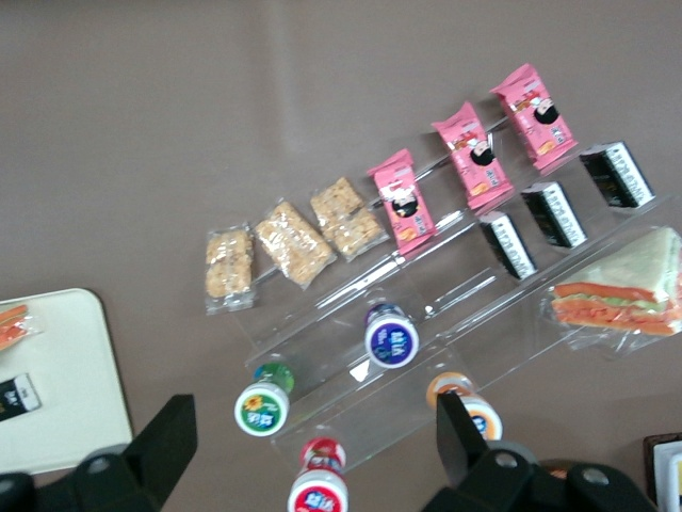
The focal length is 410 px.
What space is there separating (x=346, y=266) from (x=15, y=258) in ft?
1.605

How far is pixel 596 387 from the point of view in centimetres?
60.6

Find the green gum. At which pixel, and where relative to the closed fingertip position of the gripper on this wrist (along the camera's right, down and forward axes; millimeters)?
(262,406), offset (-79, 107, 282)

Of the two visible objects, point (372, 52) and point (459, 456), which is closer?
point (459, 456)

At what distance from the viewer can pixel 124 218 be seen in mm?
593

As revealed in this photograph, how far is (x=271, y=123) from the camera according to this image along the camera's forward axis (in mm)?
578

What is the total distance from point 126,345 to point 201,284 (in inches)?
5.89

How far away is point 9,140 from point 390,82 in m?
0.552

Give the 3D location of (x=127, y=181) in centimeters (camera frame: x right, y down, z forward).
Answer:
(-31.5, -10.8, 58.8)

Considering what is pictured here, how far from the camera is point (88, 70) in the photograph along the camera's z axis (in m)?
0.575

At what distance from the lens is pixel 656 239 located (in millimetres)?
390

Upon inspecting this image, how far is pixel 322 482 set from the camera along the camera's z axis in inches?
15.00

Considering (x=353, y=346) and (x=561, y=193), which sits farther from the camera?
(x=353, y=346)

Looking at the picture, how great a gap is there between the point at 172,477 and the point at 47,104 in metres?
0.657

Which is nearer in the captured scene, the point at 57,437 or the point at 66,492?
the point at 66,492

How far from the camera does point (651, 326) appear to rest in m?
0.361

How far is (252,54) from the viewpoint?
57.0 centimetres

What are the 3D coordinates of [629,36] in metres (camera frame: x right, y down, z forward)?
(0.390, -0.303, 0.560)

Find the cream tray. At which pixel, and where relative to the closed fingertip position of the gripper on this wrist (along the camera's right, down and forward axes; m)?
[53, 384], offset (-0.431, 0.140, 0.459)
